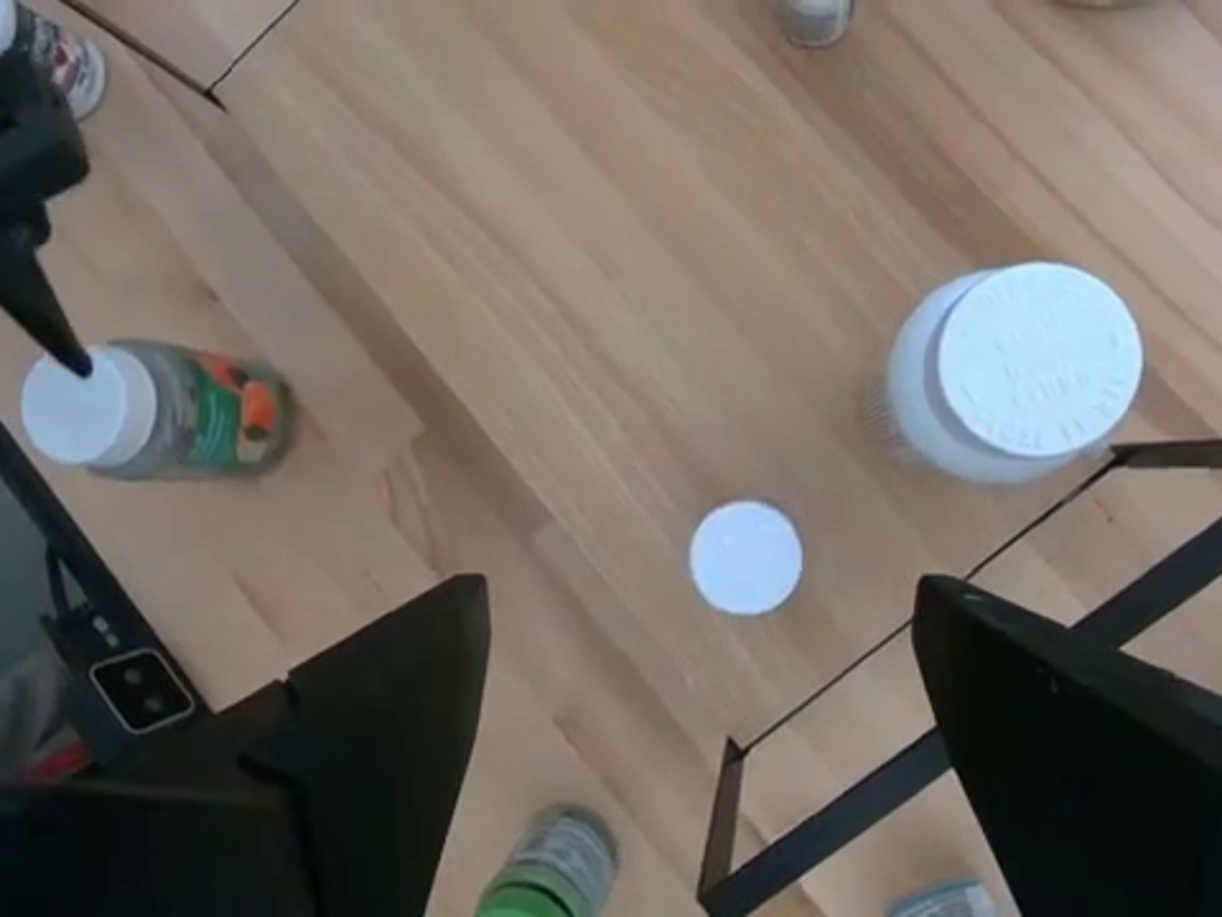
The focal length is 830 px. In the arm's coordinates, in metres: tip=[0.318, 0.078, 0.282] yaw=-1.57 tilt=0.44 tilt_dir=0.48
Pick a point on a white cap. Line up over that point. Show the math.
White cap: at (87, 416)
Spot straight below the gripper: (774, 535)
Error right in the picture ≈ -0.278 m
Error up in the picture ≈ 0.044 m
Picture right, in the arm's axes = (cos(yaw), sin(yaw)) = (cos(-1.57), sin(-1.57)) = (0.001, -1.000)
Picture up, in the arm's axes = (-sin(yaw), cos(yaw)) = (1.000, 0.001)
Move = error right × picture right + error up × picture up = -0.278 × (0.001, -1.000) + 0.044 × (1.000, 0.001) = (0.044, 0.278) m
Goal = tip + move = (0.318, 0.078) + (0.044, 0.278) = (0.362, 0.356) m
Length of the move = √(0.044² + 0.278²) = 0.281 m
Lined up before moving (within 0.02 m)? 0.281 ≥ 0.02, so no
